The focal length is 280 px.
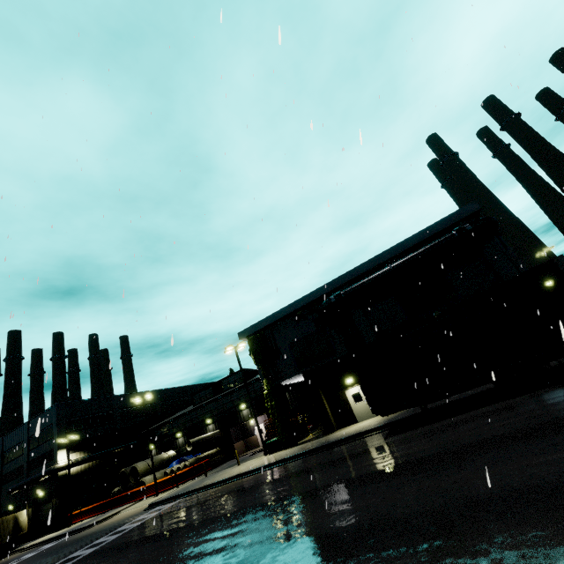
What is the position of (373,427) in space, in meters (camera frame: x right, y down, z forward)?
(5.37, 8.58, 16.59)

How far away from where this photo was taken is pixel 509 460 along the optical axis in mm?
6727

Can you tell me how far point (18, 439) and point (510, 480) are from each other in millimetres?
61900

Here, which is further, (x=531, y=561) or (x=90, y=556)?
(x=90, y=556)

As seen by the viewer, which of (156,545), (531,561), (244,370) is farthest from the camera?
(244,370)

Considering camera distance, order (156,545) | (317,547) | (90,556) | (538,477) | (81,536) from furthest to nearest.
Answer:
(81,536)
(90,556)
(156,545)
(317,547)
(538,477)

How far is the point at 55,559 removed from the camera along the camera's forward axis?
57.8ft

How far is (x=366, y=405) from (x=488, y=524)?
17700 mm

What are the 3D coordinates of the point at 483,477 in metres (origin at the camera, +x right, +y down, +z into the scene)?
(4.61, 4.46, 6.45)

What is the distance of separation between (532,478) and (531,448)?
1.66m

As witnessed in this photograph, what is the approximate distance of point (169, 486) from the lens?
29.2 metres

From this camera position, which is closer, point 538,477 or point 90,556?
point 538,477

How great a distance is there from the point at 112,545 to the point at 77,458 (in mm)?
31117

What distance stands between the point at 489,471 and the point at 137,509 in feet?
101

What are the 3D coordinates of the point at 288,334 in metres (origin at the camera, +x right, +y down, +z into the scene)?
(0.60, 4.78, 25.72)

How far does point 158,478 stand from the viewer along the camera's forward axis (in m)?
33.5

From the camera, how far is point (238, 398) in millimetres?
37406

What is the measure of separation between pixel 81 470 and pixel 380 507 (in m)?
48.3

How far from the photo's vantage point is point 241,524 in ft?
32.6

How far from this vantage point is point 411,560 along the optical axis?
470 cm

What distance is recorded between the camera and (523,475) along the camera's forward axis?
5.85m

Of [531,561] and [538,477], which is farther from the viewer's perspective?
[538,477]

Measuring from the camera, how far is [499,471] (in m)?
6.43
